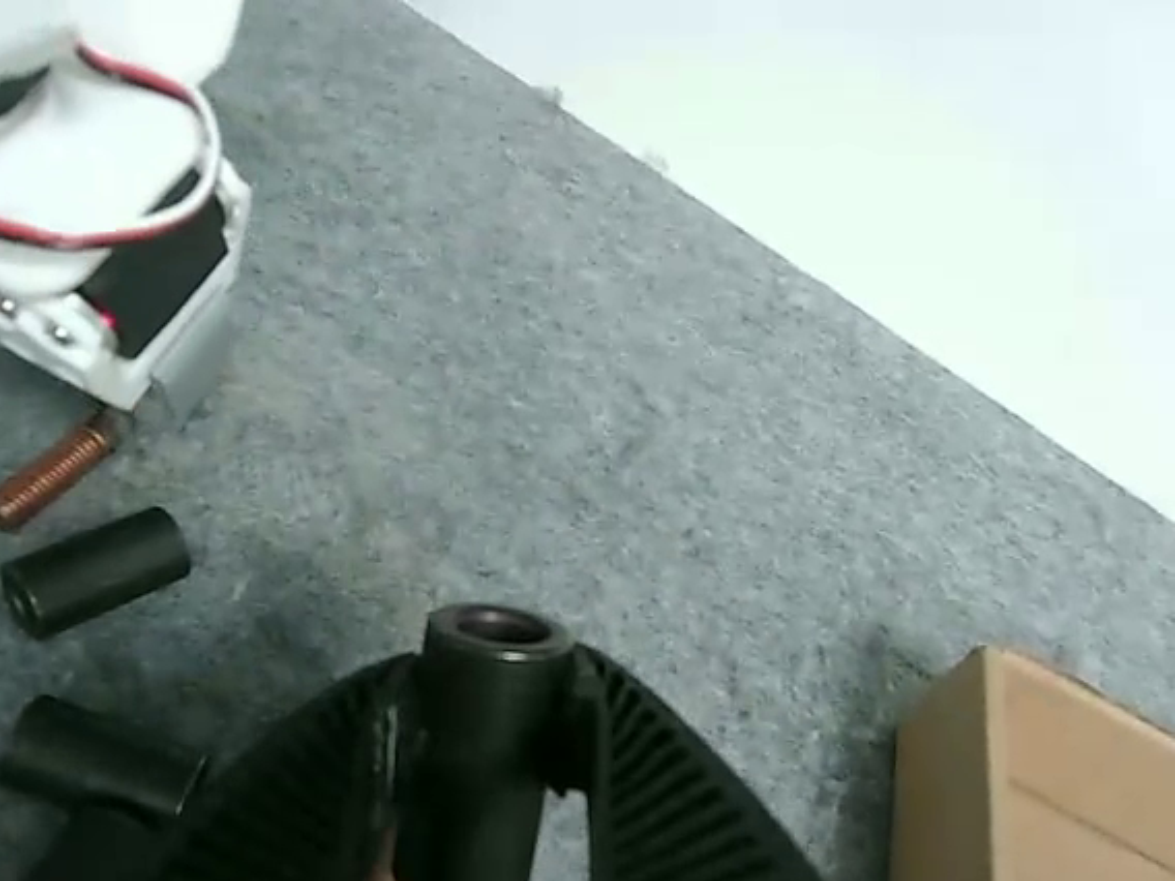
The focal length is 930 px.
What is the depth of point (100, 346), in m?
0.164
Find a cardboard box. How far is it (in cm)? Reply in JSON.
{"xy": [1035, 791], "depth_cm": 25.7}
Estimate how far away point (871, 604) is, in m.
0.291
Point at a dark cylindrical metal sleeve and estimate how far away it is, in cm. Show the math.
Position in the image: (83, 578)
Opposite edges: (80, 534), (111, 609)
Apparent size = sqrt((111 - 80)^2 + (609 - 534)^2) = 81 px
Real size: about 1.7 cm
Distance from the camera = focal length * real size / apparent size = 930 * 1.7 / 81 = 19.5 cm
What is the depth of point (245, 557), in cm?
21.7
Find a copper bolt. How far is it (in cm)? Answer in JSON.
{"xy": [38, 484], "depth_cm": 20.2}
